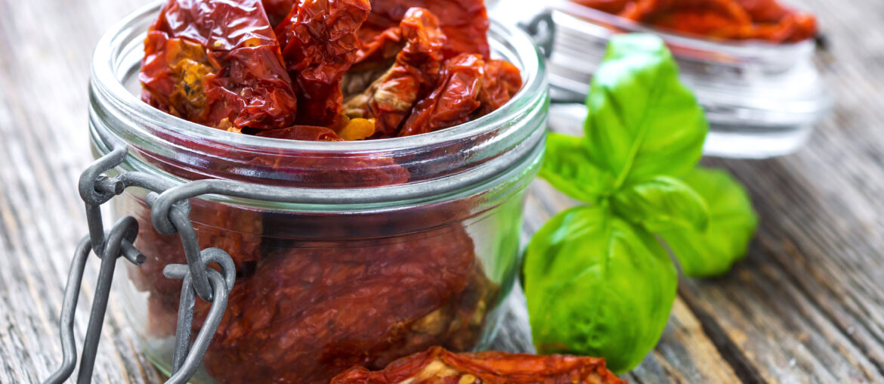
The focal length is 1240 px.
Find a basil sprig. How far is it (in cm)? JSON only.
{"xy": [629, 212], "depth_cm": 25.8}
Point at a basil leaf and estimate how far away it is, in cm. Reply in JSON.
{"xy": [597, 287], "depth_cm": 24.4}
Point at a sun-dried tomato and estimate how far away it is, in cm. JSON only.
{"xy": [403, 75], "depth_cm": 22.6}
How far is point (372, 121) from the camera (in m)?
0.22
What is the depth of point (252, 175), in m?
0.21
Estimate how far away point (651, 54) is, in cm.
26.1
